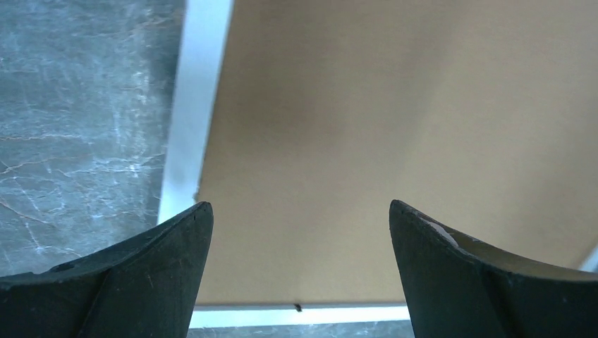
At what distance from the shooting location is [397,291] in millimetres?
263

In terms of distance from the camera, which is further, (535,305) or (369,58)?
(369,58)

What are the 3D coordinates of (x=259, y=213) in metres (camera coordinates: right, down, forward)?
(-0.027, 0.027, 0.190)

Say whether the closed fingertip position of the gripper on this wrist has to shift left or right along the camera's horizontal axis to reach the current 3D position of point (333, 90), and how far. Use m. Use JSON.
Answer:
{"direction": "right", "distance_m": 0.019}

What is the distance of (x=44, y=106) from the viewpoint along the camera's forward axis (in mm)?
149

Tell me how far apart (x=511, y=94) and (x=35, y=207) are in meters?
0.300

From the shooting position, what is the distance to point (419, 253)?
0.111 meters

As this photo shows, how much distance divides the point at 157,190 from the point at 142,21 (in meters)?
0.094

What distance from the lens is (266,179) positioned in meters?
0.181

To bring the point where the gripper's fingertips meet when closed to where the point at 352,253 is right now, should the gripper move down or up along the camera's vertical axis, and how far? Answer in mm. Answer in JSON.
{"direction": "down", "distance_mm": 43}

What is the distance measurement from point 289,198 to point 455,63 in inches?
5.07

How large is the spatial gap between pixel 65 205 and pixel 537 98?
310mm

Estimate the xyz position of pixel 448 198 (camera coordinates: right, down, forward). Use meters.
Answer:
(0.108, 0.021, 0.228)

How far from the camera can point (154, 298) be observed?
91 millimetres

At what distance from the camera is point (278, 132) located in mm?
172

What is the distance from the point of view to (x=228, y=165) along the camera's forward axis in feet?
0.563

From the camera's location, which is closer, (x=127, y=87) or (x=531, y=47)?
(x=127, y=87)

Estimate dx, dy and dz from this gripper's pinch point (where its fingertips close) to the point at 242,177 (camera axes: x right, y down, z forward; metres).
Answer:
(-0.033, -0.014, 0.028)

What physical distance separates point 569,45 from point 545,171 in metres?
0.098

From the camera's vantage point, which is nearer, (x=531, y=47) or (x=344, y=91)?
(x=344, y=91)

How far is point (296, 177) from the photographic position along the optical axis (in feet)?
0.610

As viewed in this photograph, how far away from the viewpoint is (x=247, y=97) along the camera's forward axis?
15.9 centimetres

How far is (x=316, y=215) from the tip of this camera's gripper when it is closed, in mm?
55

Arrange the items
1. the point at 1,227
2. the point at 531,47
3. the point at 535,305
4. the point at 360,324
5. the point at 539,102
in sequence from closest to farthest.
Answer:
the point at 535,305 → the point at 1,227 → the point at 531,47 → the point at 539,102 → the point at 360,324

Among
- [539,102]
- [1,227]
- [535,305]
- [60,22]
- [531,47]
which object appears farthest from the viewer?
[539,102]

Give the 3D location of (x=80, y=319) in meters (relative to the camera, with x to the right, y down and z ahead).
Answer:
(-0.045, 0.030, 0.061)

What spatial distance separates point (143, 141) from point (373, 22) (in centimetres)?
14.1
